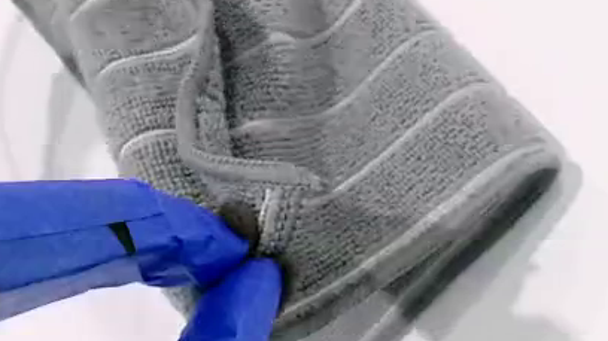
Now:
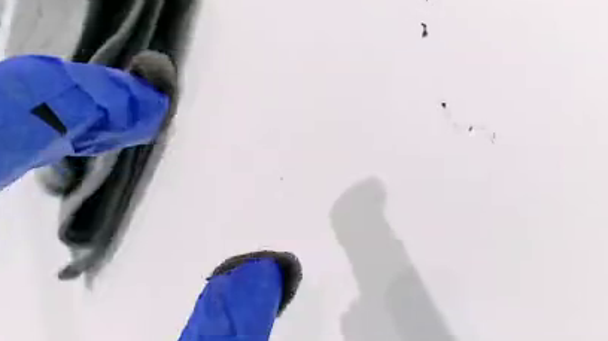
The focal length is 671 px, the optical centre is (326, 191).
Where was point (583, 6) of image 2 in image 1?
out of view
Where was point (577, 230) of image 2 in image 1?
out of view
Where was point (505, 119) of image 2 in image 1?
out of view
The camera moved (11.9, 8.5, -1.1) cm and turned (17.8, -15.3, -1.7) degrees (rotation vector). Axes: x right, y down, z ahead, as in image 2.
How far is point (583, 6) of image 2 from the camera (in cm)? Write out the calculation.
Same point in image 1: out of view, so can't triangulate
Depth ≈ 11.1 cm
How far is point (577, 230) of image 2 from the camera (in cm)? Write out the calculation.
Same point in image 1: out of view, so can't triangulate
Depth ≈ 10.4 cm
